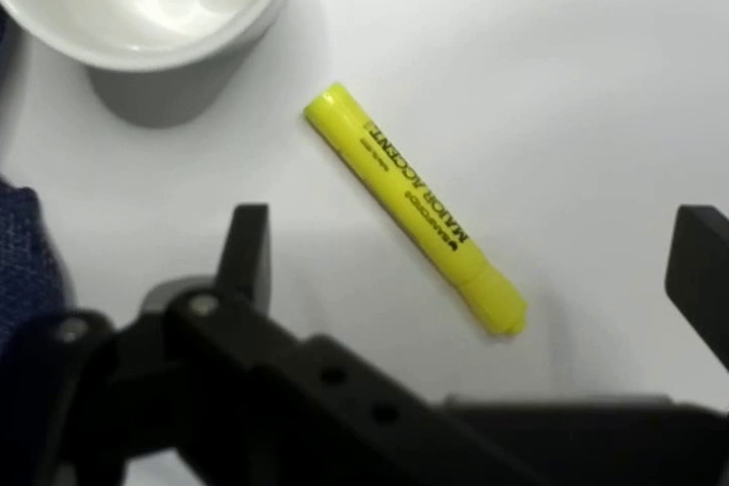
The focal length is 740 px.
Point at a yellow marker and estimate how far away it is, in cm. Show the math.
Pixel: (337, 117)
Edges: (320, 96), (520, 330)
Apparent size = √((520 - 320)² + (330 - 96)²) = 308 px
Actual size ≈ 11.9 cm
Distance from the camera = focal length × actual size / apparent size = 740 × 11.9 / 308 = 28.6 cm
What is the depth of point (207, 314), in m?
0.112
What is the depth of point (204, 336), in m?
0.107
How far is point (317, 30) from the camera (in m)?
0.296
